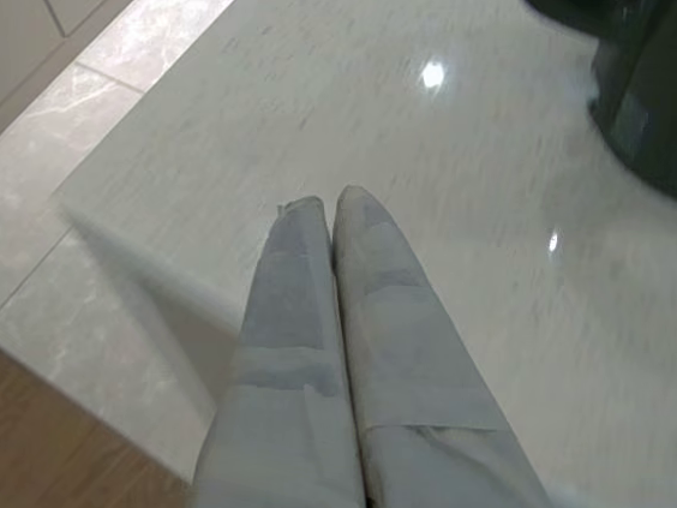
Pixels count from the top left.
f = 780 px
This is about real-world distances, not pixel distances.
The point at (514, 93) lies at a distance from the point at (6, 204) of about 51.7 inches.
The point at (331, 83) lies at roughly 18.6 inches from the camera.
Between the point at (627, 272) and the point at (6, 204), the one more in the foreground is the point at (627, 272).
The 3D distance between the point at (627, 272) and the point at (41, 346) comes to 46.4 inches.
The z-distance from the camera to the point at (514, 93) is 17.8 inches.
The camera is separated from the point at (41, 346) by 53.2 inches.
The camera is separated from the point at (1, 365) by 52.3 inches.
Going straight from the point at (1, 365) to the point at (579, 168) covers 46.4 inches.
